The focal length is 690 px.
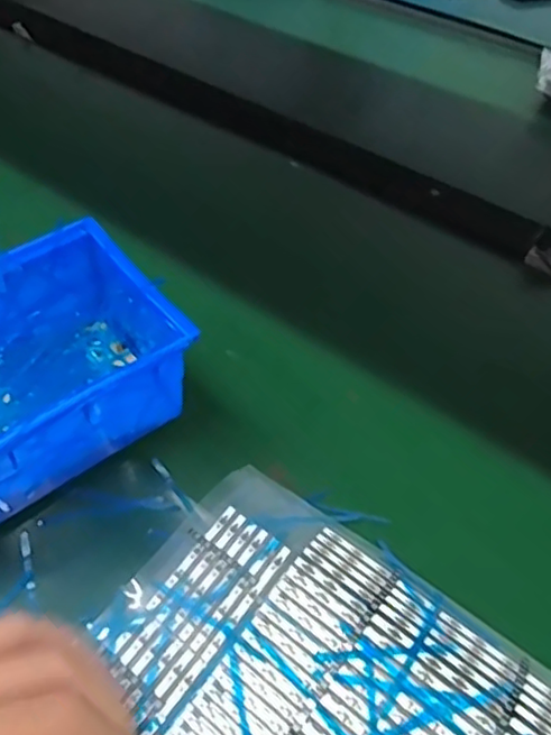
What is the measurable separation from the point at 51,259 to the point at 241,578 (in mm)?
190

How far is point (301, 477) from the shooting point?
0.373 m

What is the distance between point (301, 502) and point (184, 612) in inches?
3.24

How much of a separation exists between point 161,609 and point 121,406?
9.3 centimetres

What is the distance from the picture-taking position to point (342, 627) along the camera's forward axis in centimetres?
30.8

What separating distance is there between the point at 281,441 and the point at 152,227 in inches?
13.62

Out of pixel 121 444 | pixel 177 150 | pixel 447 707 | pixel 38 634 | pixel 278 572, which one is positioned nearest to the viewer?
pixel 38 634

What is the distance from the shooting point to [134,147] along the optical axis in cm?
65.8

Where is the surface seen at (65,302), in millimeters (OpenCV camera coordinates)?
(-119, -37, 382)

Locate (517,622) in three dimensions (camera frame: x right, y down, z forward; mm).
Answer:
(113, 118, 339)

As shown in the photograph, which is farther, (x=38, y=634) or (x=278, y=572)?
(x=278, y=572)

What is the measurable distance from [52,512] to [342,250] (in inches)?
13.44

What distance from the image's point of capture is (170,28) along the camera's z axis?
704 mm

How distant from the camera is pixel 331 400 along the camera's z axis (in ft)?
1.324

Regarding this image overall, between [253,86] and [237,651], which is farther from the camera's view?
[253,86]

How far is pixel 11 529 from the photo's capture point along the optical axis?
1.086ft

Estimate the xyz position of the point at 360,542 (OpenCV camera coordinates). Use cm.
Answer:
(4.1, 8.5, 34.5)

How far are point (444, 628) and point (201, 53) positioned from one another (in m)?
0.613

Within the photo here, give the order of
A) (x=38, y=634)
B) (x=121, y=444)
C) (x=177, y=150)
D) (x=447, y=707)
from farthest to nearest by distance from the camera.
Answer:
(x=177, y=150) > (x=121, y=444) > (x=447, y=707) > (x=38, y=634)

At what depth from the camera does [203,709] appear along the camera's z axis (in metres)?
0.290

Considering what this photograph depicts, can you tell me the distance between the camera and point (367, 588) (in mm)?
321

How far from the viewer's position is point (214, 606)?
313 mm
